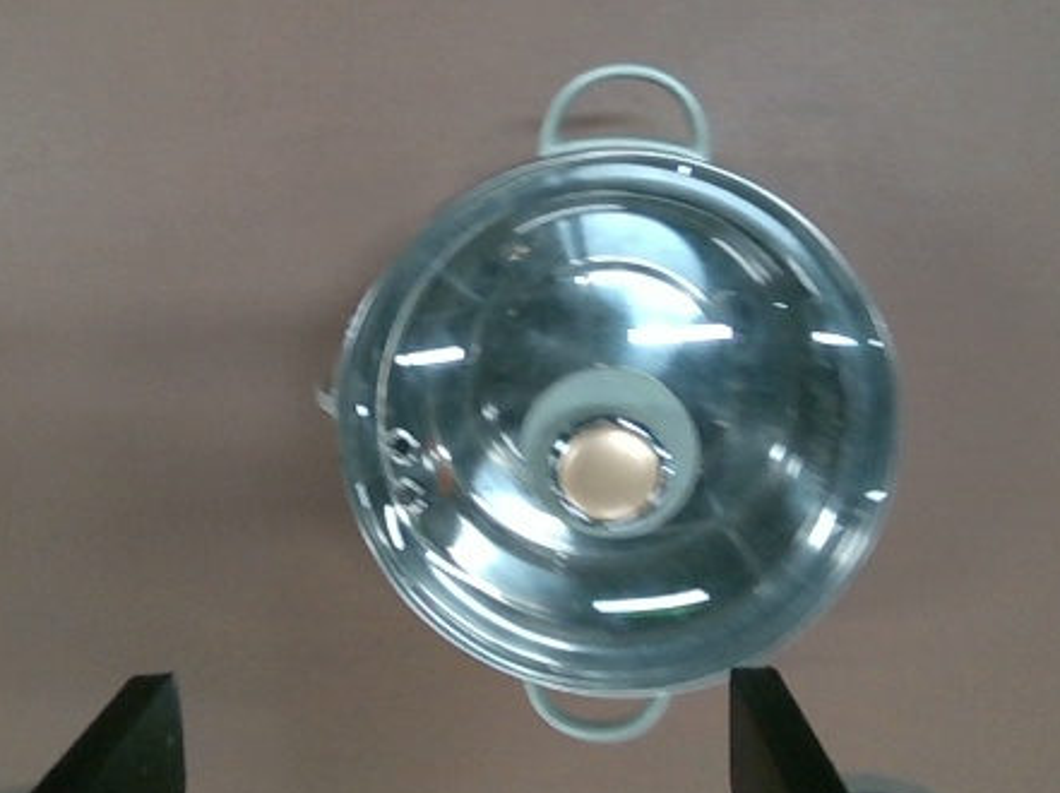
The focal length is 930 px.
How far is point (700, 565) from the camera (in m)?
0.461
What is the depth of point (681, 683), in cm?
40.9
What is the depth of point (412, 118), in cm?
51.9
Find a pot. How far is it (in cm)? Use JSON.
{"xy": [616, 452], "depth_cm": 35.2}
